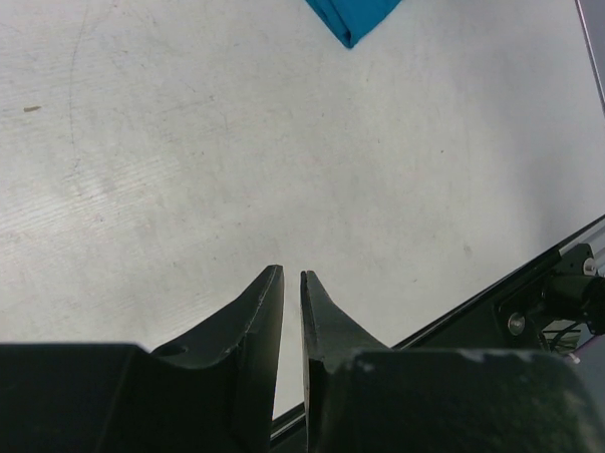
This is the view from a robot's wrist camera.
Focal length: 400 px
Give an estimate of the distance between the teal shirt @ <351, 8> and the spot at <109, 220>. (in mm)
330 millimeters
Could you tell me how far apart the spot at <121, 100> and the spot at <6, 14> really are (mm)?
102 millimeters
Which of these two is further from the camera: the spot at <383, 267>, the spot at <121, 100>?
The spot at <383, 267>
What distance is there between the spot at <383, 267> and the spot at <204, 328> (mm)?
370 millimeters
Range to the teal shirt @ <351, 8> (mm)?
426 millimeters
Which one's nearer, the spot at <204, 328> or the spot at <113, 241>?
The spot at <204, 328>
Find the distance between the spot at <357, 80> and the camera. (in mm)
433 millimeters
